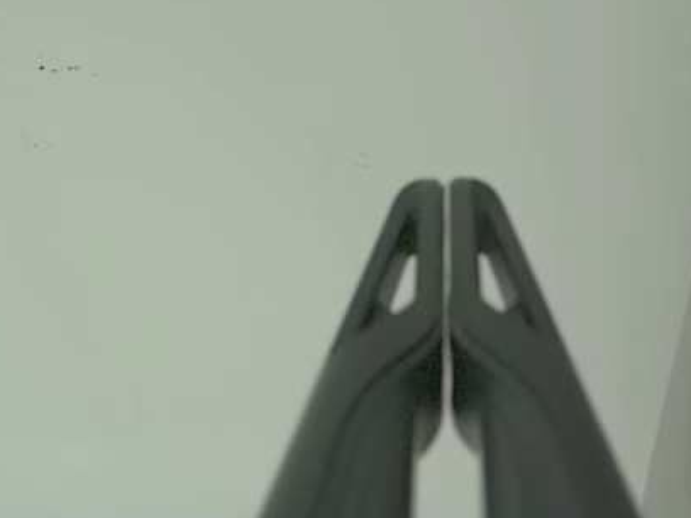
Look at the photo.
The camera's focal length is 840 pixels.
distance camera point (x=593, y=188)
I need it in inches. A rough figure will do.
Relative to the camera, point (x=593, y=188) sits at a depth of 28 in.
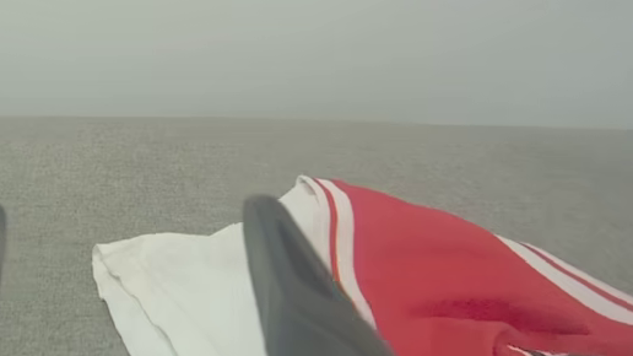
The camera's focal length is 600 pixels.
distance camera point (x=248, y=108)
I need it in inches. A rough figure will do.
Relative to the camera, point (x=248, y=108) sits at a depth of 26 in.
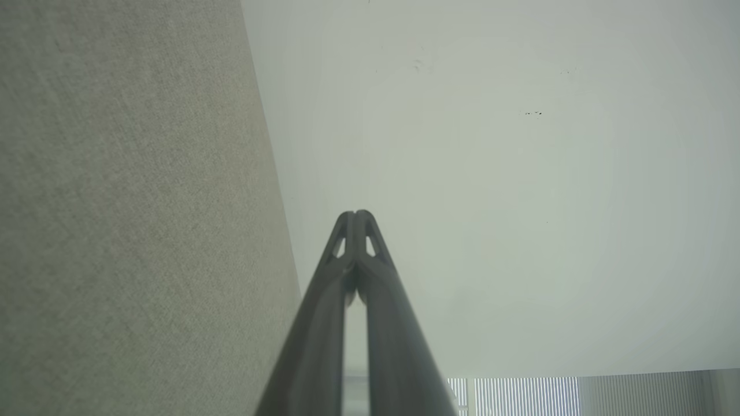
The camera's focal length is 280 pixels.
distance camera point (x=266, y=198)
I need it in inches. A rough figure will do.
Relative to the camera, point (x=266, y=198) sits at a depth of 14 in.
